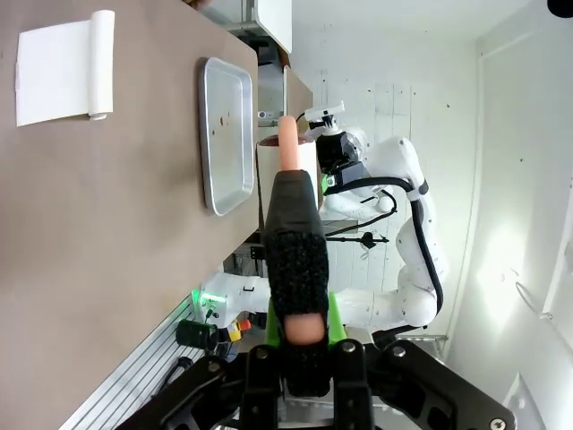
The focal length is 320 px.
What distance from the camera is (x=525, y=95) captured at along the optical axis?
7.105 ft

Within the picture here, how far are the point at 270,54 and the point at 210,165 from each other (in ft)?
11.043

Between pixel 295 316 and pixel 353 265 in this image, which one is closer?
pixel 295 316

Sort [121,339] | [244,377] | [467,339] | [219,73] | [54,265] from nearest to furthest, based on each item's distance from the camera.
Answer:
[244,377] < [54,265] < [121,339] < [219,73] < [467,339]

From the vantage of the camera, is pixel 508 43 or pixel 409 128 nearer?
pixel 508 43

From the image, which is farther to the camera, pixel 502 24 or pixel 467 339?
pixel 467 339

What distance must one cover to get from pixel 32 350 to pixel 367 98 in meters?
3.894

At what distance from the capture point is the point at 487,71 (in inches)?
116.15

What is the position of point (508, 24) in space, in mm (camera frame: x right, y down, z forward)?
(2135, -2046, 2192)

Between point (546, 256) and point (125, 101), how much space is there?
2.702 m

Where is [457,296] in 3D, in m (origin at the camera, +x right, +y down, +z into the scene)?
(2.245, 0.886, 3.973)

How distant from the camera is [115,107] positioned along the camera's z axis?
0.386 metres

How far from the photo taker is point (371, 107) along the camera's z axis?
3.576 m

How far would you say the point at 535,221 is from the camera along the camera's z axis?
213.6cm

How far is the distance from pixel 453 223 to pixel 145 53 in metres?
3.987

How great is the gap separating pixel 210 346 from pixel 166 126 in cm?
65.6

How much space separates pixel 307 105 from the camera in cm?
270.5

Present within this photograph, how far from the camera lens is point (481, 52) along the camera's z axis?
3034 mm

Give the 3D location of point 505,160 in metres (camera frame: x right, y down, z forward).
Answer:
(2.137, -0.716, 2.713)

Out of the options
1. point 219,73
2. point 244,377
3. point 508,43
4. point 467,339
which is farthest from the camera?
point 467,339

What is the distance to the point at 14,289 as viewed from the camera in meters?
0.245

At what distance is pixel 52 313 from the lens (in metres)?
0.299

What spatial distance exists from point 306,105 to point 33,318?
2685mm
